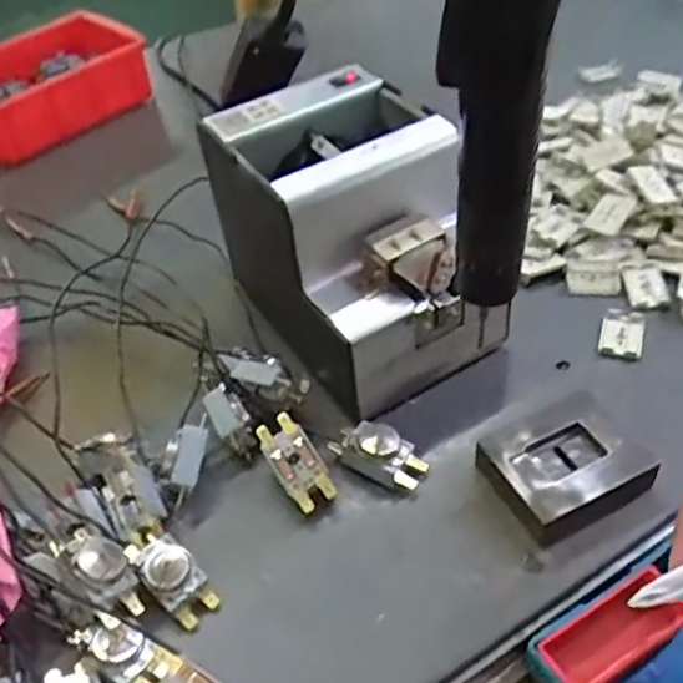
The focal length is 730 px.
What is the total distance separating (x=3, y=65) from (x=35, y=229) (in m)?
0.268

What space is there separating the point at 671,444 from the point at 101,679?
14.62 inches

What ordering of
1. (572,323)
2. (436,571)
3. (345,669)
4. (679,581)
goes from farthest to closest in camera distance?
(572,323) → (436,571) → (345,669) → (679,581)

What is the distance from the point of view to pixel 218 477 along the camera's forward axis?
0.461m

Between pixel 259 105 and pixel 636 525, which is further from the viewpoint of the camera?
pixel 259 105

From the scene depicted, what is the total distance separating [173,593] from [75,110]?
1.783 ft

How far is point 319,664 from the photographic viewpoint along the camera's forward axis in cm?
37.3

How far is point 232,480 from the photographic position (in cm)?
45.9

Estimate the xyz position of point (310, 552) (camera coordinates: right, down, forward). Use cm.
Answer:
(-1.8, 12.1, 41.9)

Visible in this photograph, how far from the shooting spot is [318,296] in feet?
1.520

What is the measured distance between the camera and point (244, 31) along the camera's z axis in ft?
2.060

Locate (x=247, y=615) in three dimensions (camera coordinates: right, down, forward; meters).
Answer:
(-0.051, 0.148, 0.394)

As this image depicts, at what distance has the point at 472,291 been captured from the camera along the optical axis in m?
0.374

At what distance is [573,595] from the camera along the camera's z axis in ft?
1.284

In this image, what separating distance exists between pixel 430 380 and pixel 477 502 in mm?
87

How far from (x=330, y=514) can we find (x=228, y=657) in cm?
9.8

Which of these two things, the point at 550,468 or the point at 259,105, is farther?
the point at 259,105

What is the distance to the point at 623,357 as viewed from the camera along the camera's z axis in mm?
494

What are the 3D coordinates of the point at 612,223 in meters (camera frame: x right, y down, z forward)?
(0.210, -0.091, 0.567)

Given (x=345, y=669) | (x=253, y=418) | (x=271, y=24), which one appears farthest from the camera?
(x=271, y=24)

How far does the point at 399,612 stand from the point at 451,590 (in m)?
0.032

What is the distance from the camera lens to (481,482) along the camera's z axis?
0.436 metres

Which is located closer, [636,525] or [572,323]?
[636,525]
